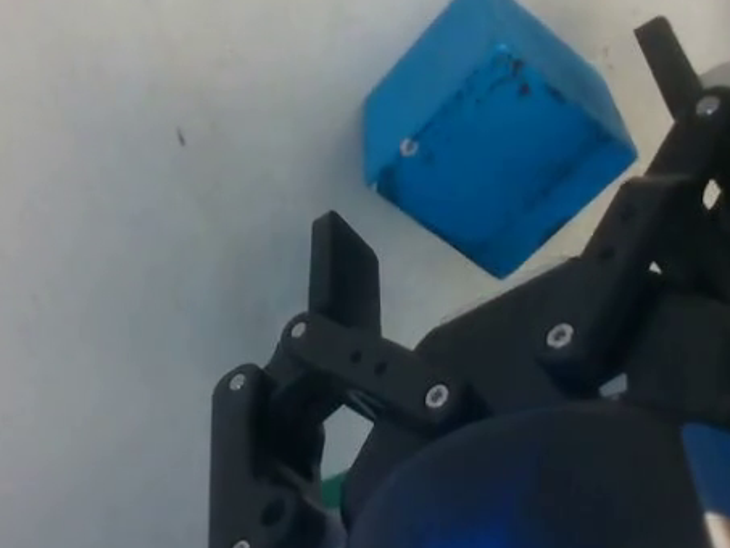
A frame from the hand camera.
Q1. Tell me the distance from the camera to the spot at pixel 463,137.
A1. approx. 0.24 m

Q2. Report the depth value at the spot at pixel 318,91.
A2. approx. 0.29 m

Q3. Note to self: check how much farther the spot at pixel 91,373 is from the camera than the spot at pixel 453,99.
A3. approx. 0.11 m

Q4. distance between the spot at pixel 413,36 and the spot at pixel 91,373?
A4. approx. 0.16 m

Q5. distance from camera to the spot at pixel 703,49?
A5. approx. 0.28 m

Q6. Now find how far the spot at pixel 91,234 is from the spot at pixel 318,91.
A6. approx. 0.09 m

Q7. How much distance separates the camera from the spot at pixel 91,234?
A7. approx. 0.31 m

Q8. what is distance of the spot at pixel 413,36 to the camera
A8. approx. 0.28 m

